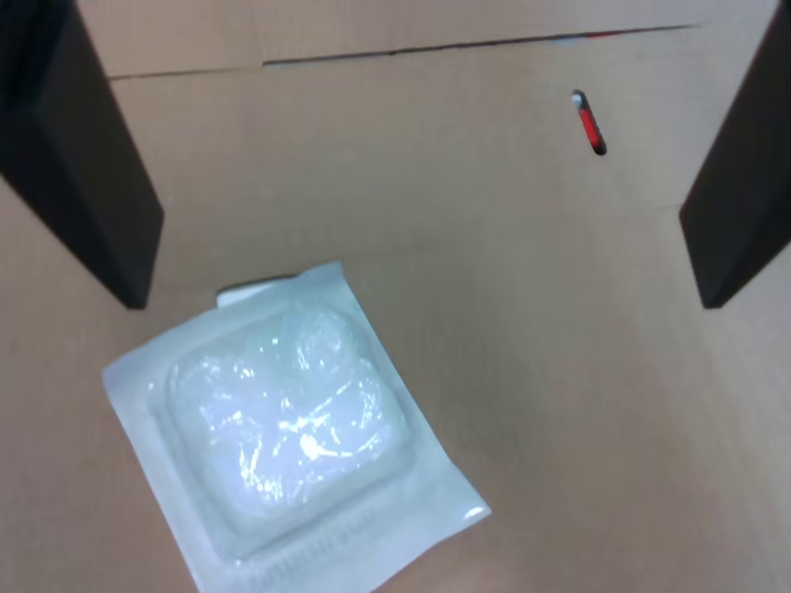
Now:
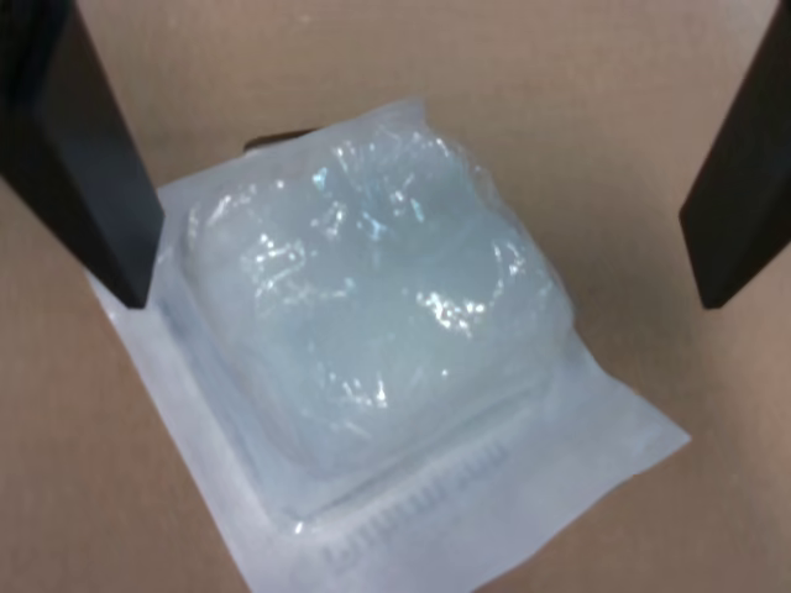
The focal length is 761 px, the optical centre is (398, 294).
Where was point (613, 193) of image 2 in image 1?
[473, 328]
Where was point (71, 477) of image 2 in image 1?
[95, 526]
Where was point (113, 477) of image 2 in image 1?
[121, 527]
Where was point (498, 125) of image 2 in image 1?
[397, 276]
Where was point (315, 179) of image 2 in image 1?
[255, 344]
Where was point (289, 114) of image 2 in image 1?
[249, 269]
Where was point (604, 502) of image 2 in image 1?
[436, 550]
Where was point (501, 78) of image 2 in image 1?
[403, 238]
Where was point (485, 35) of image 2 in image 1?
[394, 204]
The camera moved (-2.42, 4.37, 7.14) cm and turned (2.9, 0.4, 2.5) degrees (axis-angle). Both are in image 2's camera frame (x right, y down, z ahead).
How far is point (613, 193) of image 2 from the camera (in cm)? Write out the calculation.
Match in image 1: (473, 328)
Lens distortion: small
Corrected for the turn = (473, 328) rotated by (-2.9, -0.4, -2.5) degrees = (470, 363)
Parallax in y = 363 - 193 = 170 px
Pixels from centre = 363 - 294 = 69 px
Depth = (focal length · move down - pixels from centre · move ahead) / parallax = (761 · 4.37 - 69 · 7.14) / 170 = (3325.57 - 492.66) / 170 = 2832.91 / 170 = 16.7 cm
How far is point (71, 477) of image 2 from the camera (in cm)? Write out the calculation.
Match in image 1: (95, 526)
Lens distortion: small
Corrected for the turn = (95, 526) rotated by (-2.9, -0.4, -2.5) degrees = (95, 583)
Parallax in y = 583 - 477 = 106 px
Pixels from centre = 583 - 294 = 289 px
Depth = (focal length · move down - pixels from centre · move ahead) / parallax = (761 · 4.37 - 289 · 7.14) / 106 = (3325.57 - 2063.46) / 106 = 1262.11 / 106 = 11.9 cm
